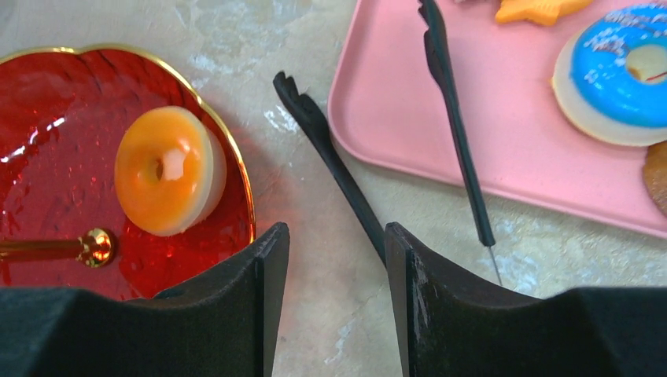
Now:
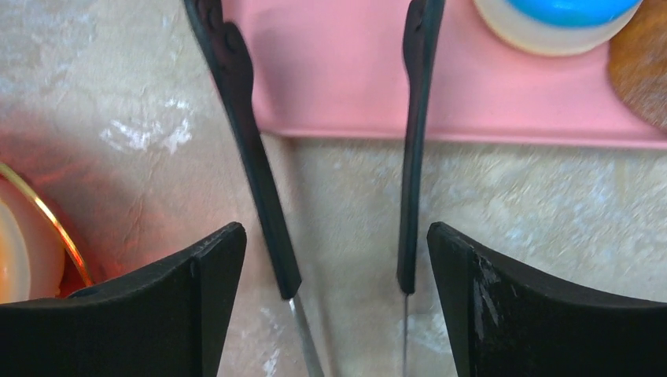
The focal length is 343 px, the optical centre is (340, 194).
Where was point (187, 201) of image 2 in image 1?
[316, 178]
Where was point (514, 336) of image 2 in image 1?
on the gripper
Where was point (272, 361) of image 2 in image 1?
[348, 326]
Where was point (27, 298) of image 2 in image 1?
[200, 212]
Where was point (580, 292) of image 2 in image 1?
on the gripper
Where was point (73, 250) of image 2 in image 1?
[247, 184]
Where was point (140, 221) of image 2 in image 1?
[275, 185]
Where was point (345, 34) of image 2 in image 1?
[474, 82]
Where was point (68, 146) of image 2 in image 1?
[238, 116]
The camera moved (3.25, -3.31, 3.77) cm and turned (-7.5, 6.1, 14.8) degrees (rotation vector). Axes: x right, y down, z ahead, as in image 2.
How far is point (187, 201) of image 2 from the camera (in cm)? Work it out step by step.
Match in image 1: (316, 178)
Lens distortion: small
With the camera's turn undone = (316, 178) rotated by (7.5, -6.1, -14.8) degrees = (269, 144)
Shift in x = 269 - 187 = 82 px
Pixels from centre = 269 - 340 = -71 px
Depth = (focal length · move right - pixels from centre · move ahead) / shift = (343 · 3.25 - (-71) · 3.77) / 82 = (1114.75 - (-267.67)) / 82 = 1382.42 / 82 = 16.9 cm
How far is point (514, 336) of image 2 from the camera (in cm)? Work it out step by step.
Match in image 1: it moves with the camera, so can't triangulate
Depth by eye ≈ 7.8 cm
